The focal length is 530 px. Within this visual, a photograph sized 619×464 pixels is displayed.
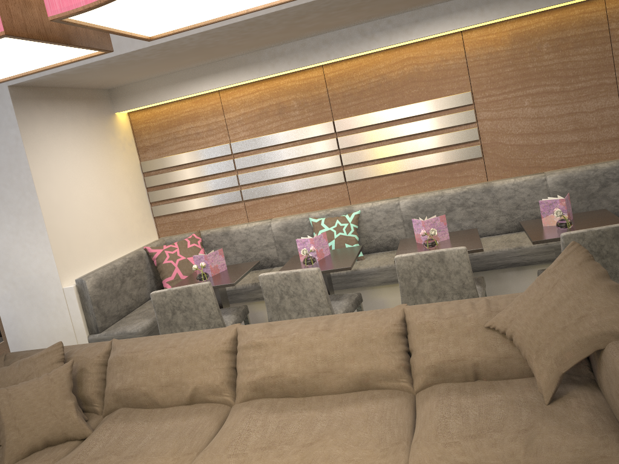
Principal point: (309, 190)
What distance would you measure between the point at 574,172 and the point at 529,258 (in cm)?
74

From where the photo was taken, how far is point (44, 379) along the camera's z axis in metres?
2.42

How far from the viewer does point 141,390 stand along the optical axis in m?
2.44

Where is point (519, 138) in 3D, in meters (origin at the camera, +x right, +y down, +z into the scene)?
(1.56, -0.39, 3.97)

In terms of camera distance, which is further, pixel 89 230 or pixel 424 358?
pixel 89 230

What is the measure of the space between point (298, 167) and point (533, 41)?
1987mm

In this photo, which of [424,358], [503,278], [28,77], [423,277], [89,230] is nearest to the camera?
[424,358]

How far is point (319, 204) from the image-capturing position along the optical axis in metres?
4.41

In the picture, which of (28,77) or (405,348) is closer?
(405,348)

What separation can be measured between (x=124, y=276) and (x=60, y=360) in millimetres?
1391

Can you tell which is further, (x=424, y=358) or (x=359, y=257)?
(x=359, y=257)

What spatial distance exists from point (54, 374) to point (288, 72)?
2.73 meters

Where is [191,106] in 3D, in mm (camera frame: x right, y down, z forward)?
(-1004, -708, 4540)

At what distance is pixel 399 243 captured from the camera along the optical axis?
3.50m

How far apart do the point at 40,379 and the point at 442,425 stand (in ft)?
5.83

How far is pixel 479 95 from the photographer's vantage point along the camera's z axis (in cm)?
399

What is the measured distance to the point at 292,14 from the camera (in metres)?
3.13

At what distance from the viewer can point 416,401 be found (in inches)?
83.6

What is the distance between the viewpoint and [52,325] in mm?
3647

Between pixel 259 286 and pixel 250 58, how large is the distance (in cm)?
175

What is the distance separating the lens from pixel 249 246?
4.42 meters

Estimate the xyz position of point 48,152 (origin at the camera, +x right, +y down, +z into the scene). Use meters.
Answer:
(-1.80, -0.26, 3.68)

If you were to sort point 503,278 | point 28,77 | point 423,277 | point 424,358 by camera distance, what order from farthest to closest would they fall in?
1. point 503,278
2. point 28,77
3. point 423,277
4. point 424,358
